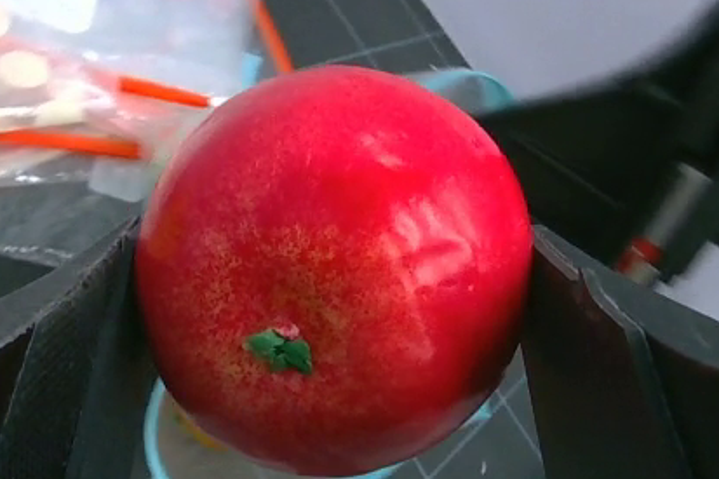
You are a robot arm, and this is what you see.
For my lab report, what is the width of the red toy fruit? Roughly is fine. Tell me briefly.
7 centimeters

